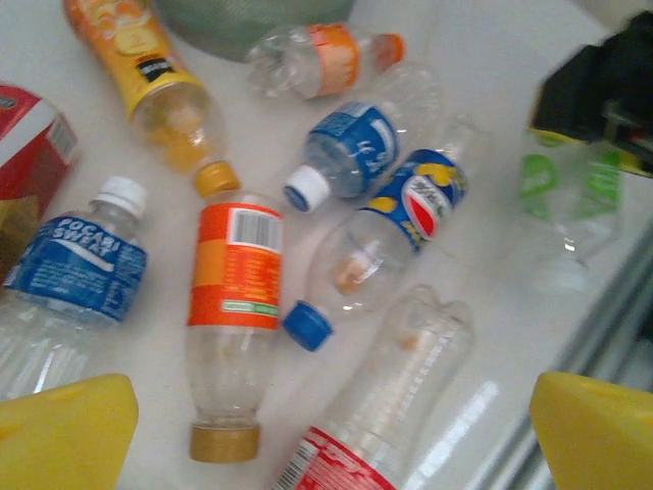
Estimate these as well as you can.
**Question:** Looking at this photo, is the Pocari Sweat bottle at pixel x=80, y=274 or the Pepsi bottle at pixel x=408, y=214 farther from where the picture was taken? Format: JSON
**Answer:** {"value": "Pepsi bottle"}

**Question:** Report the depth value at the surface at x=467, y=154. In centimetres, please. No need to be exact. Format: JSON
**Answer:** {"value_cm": 32}

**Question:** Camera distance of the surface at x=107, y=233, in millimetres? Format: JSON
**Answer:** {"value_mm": 237}

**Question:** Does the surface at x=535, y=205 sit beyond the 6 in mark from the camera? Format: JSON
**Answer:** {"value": true}

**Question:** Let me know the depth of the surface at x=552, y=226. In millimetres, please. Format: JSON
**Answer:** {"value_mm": 281}

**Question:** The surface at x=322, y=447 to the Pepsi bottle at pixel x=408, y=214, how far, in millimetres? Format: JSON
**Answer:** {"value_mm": 155}

